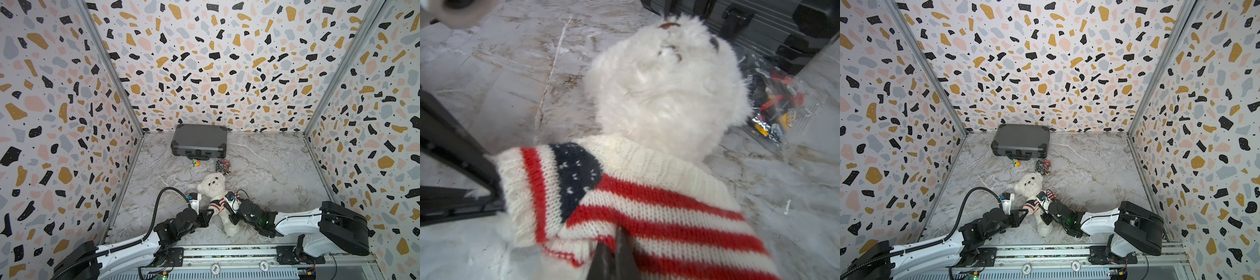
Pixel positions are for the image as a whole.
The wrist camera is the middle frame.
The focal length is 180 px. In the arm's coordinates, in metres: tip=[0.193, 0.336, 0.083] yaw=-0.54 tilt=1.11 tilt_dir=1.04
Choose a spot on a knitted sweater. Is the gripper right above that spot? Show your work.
Knitted sweater: at (664, 199)
Going straight down, the gripper lands at: (612, 252)
Error right in the image ≈ 0.029 m
Error up in the image ≈ 0.016 m
Image right, in the arm's axes = (cos(yaw), sin(yaw)) = (cos(-0.54), sin(-0.54)) = (0.858, -0.514)
Image up, in the arm's axes = (-sin(yaw), cos(yaw)) = (0.514, 0.858)
Move = error right * image right + error up * image up = 0.029 * (0.858, -0.514) + 0.016 * (0.514, 0.858) = (0.033, -0.001) m
Goal = tip + move = (0.193, 0.336) + (0.033, -0.001) = (0.226, 0.335) m
Distance to move = sqrt(0.033^2 + (-0.001)^2) = 0.033 m
Lined up (within 0.02 m)? 0.033 >= 0.02, so no
